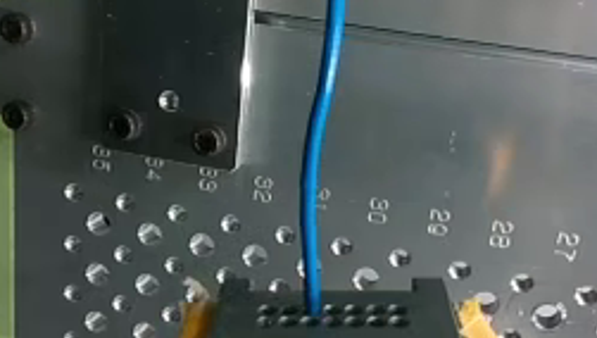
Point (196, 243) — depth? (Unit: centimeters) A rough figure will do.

Close to 26 centimeters.

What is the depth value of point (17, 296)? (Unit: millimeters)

280 millimeters, roughly.

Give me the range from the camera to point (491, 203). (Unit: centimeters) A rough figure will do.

That's 22 centimeters.

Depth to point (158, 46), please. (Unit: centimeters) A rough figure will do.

Depth: 24 centimeters.

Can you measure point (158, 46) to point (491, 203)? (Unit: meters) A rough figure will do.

Around 0.12 meters, point to point.

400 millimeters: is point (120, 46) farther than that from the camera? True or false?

false

